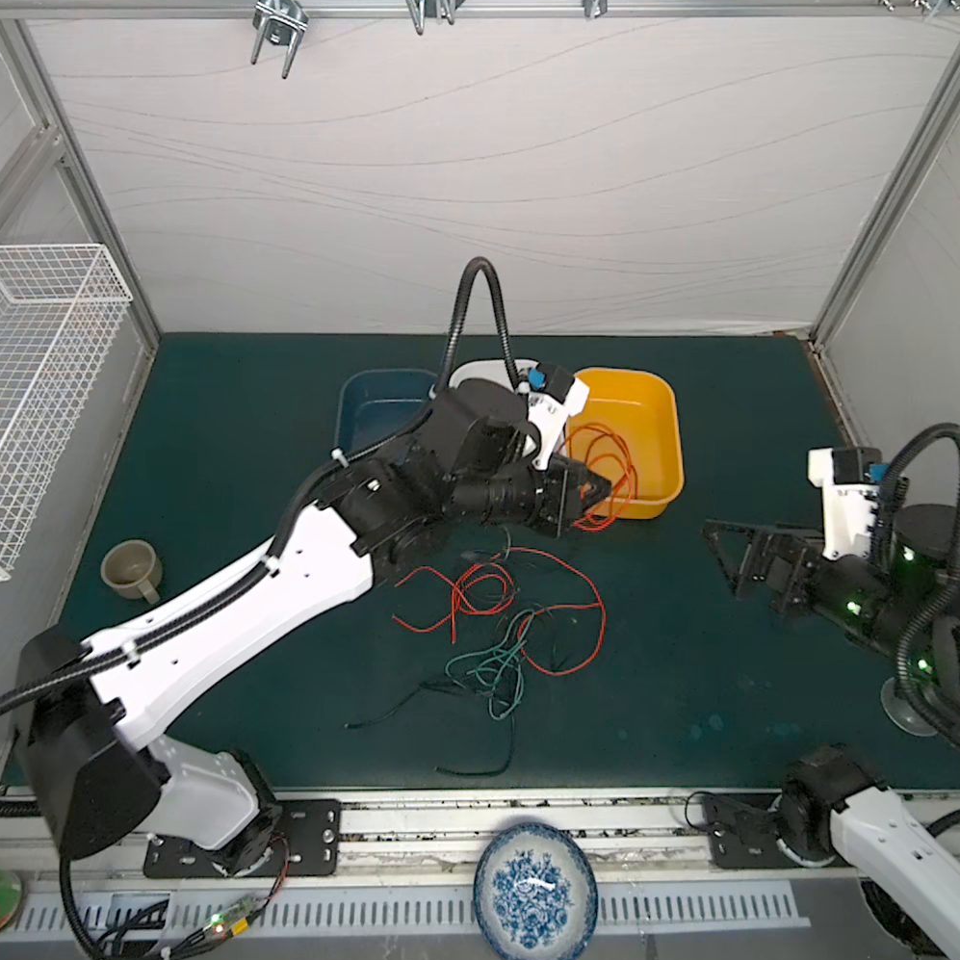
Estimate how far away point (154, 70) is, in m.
0.910
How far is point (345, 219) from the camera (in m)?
1.080
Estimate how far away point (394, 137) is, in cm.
96.3
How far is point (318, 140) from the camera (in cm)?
96.9
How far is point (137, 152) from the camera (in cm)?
99.0
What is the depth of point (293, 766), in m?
0.805
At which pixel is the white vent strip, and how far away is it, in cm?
(226, 914), 69.2 cm
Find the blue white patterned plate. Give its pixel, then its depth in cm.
(537, 901), 70.9 cm
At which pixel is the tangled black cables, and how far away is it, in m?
(448, 680), 0.855 m
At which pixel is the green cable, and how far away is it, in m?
(499, 670), 0.835 m
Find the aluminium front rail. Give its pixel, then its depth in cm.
(376, 834), 76.1 cm
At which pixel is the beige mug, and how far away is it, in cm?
(130, 568), 93.0 cm
